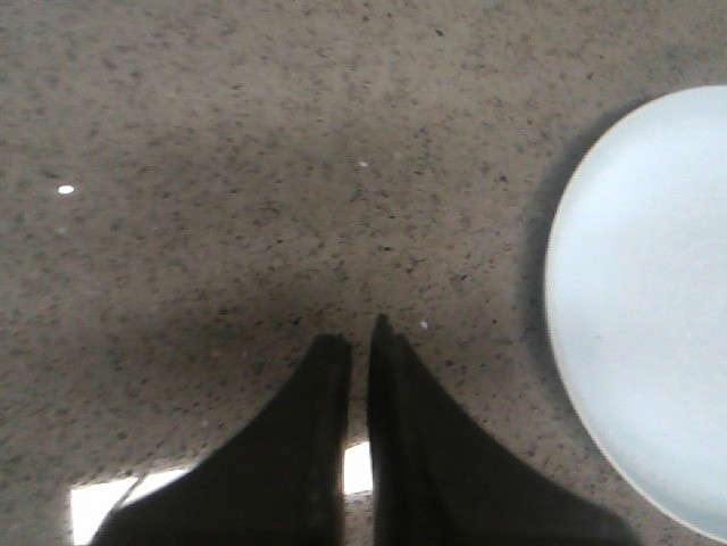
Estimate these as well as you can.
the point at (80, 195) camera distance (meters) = 0.21
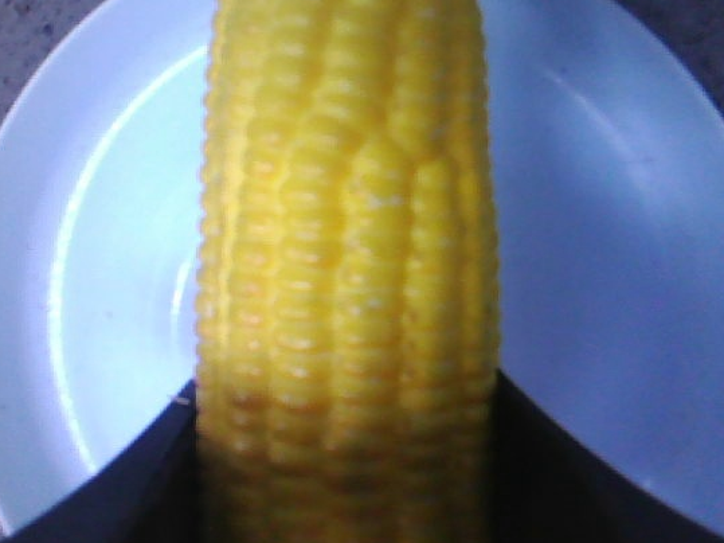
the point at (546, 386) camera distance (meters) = 0.16
